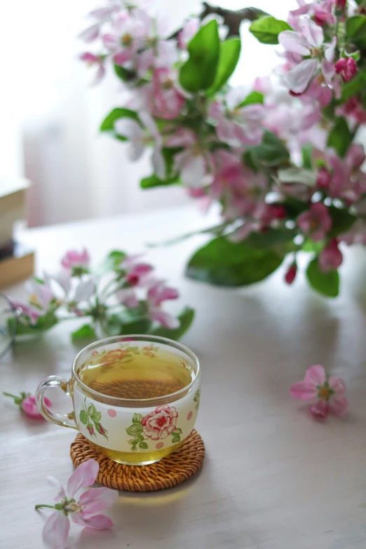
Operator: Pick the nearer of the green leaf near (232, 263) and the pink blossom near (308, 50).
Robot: pink blossom
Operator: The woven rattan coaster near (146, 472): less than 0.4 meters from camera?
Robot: No
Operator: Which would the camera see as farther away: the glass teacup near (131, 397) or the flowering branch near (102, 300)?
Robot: flowering branch
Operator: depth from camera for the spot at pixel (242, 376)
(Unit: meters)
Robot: 0.877
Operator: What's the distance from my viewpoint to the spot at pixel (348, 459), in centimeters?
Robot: 76.1
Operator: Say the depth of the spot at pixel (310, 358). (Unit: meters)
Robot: 0.910
